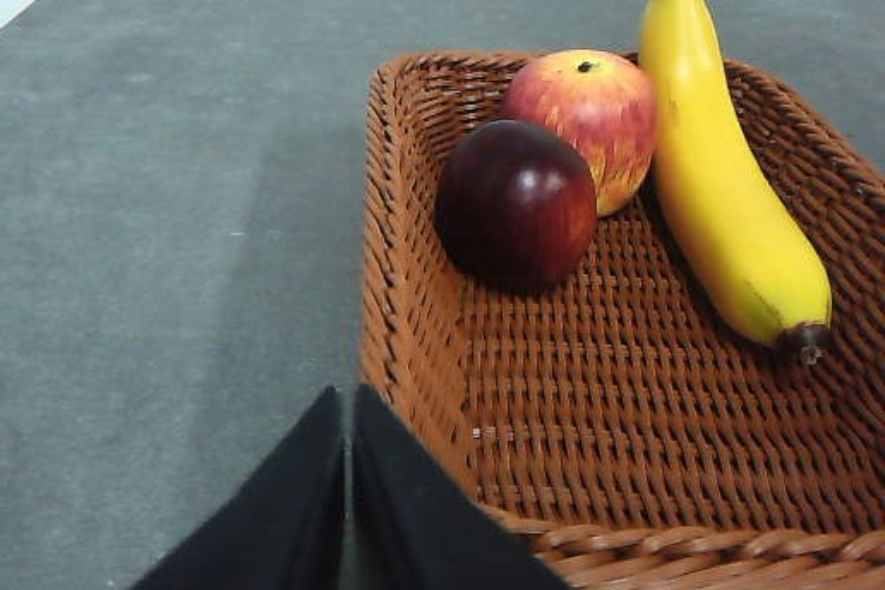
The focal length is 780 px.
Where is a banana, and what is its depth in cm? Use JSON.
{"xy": [714, 153], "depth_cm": 32.9}
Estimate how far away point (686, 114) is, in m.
0.344
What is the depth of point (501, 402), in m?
0.270
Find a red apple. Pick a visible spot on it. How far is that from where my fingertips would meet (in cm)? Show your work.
Where the fingertips would meet: at (355, 409), depth: about 12.3 cm
Red apple: at (585, 117), depth: about 32.9 cm
Forward = object depth - fingertip depth = 32.9 - 12.3 = 20.6 cm
Right of the fingertips: about 9.9 cm
Down from the fingertips: about -7.4 cm
Straight-line distance = sqrt(forward^2 + right^2 + down^2) = sqrt(20.6^2 + 9.9^2 + (-7.4)^2) = 24.0 cm
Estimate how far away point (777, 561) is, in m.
0.171
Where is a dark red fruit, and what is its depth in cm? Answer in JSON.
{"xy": [517, 201], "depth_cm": 29.1}
